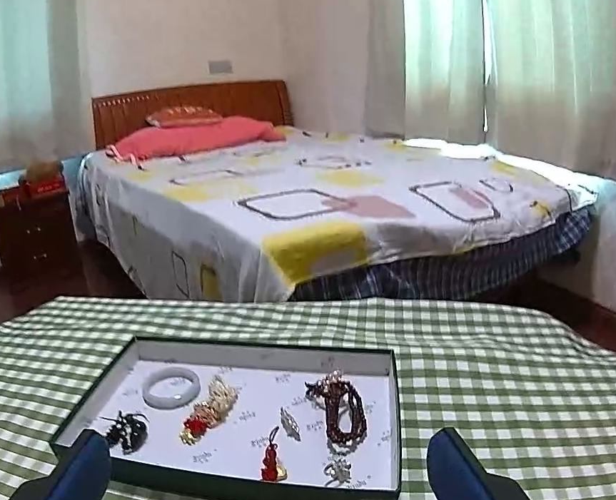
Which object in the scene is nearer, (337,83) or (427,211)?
(427,211)

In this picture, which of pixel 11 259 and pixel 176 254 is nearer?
pixel 176 254

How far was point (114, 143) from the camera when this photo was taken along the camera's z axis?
243.0 cm

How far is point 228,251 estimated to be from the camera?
843 millimetres

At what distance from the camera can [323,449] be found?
1.287 feet

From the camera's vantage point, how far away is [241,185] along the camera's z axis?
1230mm

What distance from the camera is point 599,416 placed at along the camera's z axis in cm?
41.2

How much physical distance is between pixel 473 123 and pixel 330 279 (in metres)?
1.42

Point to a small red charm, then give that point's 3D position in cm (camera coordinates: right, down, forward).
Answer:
(270, 464), at (-3.2, 19.7, 37.1)

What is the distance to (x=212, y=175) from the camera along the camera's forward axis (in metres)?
1.47

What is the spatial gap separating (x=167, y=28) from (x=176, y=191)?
1.92 m

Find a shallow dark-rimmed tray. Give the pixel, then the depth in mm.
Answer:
(213, 476), 317 mm

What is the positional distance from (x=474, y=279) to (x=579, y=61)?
40.44 inches

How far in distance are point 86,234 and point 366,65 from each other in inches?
76.36

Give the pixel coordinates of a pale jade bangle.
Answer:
(170, 389)

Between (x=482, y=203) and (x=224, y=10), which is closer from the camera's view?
(x=482, y=203)

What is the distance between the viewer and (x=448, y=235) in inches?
40.10

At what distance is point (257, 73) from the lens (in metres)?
2.97

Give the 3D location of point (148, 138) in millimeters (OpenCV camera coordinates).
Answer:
(-843, -624, 2224)

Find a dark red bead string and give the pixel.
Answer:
(345,418)

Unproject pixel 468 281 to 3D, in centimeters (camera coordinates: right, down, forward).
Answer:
(42.9, 7.3, 112.1)
